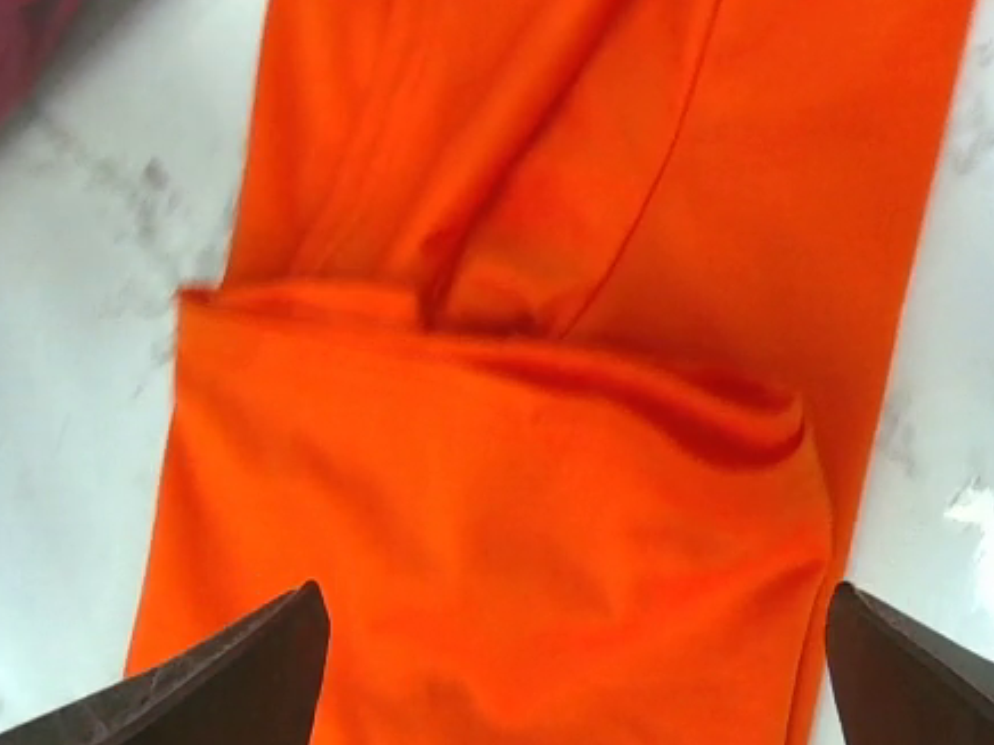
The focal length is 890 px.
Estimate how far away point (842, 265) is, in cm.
24.7
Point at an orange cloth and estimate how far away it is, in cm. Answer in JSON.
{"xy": [584, 199], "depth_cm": 26.3}
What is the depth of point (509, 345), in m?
0.257
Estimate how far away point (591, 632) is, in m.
0.262
